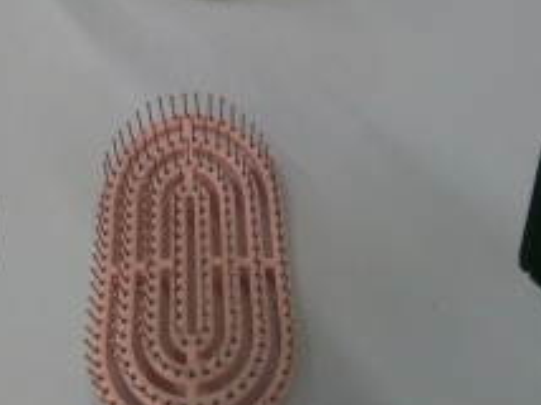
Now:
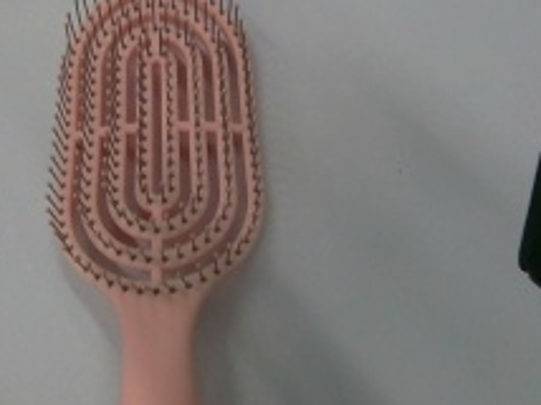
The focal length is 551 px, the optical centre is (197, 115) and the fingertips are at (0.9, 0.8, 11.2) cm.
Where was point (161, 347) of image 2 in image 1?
out of view
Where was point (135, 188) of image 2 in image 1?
[170, 328]
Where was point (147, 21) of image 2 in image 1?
[181, 155]
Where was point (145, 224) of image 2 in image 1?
[180, 368]
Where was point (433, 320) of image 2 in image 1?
out of view
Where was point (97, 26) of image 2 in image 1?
[133, 160]
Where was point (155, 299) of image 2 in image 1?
out of view
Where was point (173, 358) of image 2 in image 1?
out of view
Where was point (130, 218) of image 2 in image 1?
[165, 361]
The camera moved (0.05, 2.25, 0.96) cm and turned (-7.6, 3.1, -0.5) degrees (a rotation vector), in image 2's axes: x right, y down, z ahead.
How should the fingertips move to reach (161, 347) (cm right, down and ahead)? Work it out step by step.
Same point in image 1: out of view, so can't triangulate
Estimated depth ≈ 15.4 cm
Right of the camera = (x - centre x) * depth / focal length = (161 - 197) * 15.4 / 551 = -1.0 cm
Down from the camera = (y - centre y) * depth / focal length = (347 - 115) * 15.4 / 551 = 6.5 cm
From the fingertips = (right, down, depth) - fingertips = (-1.0, 6.5, 15.4) - (0.9, 0.8, 11.2) = (-1.9, 5.7, 4.2) cm
Would the fingertips close on that exact spot? no
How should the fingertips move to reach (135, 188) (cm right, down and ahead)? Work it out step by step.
Same point in image 1: (170, 328)
Lens distortion: small
Corrected for the turn = (170, 328) rotated by (7.6, -3.1, 0.5) degrees = (140, 248)
Disparity in y = 248 - 188 = 60 px
Pixels from centre = 248 - 115 = 133 px
Depth = (focal length * move down - pixels from centre * move ahead) / disparity = (551 * 2.25 - 133 * 0.96) / 60 = (1239.75 - 127.68) / 60 = 1112.07 / 60 = 18.5 cm
Right of the camera = (x - centre x) * depth / focal length = (135 - 197) * 18.5 / 551 = -2.1 cm
Down from the camera = (y - centre y) * depth / focal length = (188 - 115) * 18.5 / 551 = 2.5 cm
From the fingertips = (right, down, depth) - fingertips = (-2.1, 2.5, 18.5) - (0.9, 0.8, 11.2) = (-3.0, 1.7, 7.3) cm
Would the fingertips close on that exact spot? no
